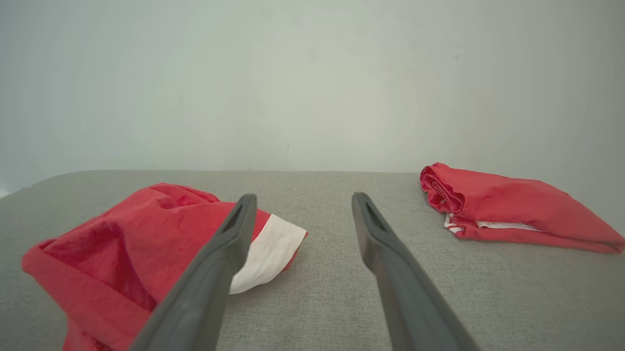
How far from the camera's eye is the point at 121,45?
561mm

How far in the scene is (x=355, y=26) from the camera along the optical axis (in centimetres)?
49.3

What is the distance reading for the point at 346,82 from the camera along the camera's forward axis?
0.543 metres

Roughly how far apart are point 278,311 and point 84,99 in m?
0.816

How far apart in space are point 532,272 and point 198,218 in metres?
0.328

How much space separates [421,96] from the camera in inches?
21.17

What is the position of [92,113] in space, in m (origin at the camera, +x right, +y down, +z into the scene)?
(-0.618, -0.227, 0.648)

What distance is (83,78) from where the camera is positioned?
1.989 ft

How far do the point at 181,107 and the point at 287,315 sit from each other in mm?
611

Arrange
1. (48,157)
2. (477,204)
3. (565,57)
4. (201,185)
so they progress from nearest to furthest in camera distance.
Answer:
1. (477,204)
2. (201,185)
3. (565,57)
4. (48,157)

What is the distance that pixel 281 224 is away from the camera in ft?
0.741

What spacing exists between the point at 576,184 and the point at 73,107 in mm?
1368

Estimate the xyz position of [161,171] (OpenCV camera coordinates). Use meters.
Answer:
(-0.314, -0.046, 0.493)

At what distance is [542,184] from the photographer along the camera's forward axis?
0.346 m

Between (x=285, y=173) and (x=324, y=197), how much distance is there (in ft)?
0.410

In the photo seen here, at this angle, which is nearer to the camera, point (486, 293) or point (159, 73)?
point (486, 293)

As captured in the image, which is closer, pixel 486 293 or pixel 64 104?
pixel 486 293

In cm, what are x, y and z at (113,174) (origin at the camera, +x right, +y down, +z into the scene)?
(-41.2, -4.1, 48.6)

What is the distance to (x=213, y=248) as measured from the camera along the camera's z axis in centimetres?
8.2

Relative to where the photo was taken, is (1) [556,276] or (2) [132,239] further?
(1) [556,276]

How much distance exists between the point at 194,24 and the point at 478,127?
691 millimetres

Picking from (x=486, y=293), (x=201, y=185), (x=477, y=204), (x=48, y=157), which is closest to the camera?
(x=486, y=293)

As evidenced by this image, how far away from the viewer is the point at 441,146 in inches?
22.90
